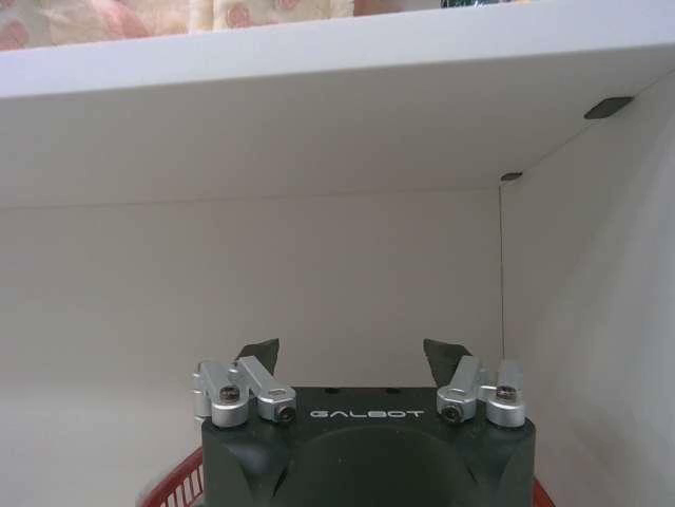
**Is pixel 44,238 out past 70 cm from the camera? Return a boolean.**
false

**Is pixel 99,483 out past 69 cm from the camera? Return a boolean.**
false

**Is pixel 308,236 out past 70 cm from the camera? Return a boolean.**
false

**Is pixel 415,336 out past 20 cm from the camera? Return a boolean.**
true

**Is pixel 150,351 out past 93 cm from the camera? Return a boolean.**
false

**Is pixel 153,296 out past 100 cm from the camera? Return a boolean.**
false

